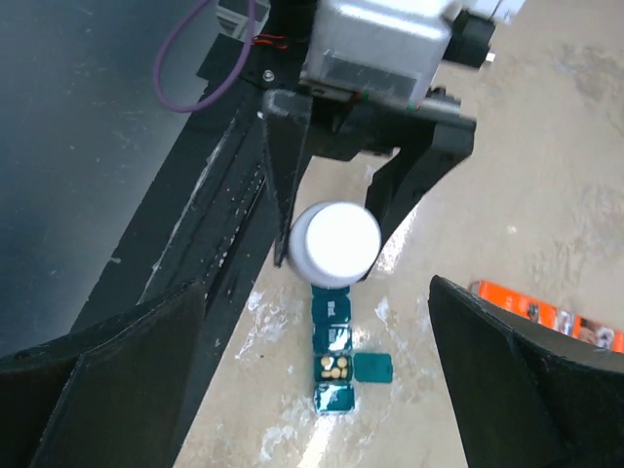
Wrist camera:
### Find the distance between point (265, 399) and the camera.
approximately 39.3 centimetres

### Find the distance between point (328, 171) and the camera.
approximately 45.1 centimetres

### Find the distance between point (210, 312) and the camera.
approximately 40.9 centimetres

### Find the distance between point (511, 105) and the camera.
approximately 48.8 centimetres

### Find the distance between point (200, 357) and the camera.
approximately 39.9 centimetres

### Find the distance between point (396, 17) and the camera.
approximately 11.1 centimetres

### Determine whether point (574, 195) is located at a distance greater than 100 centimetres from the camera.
no

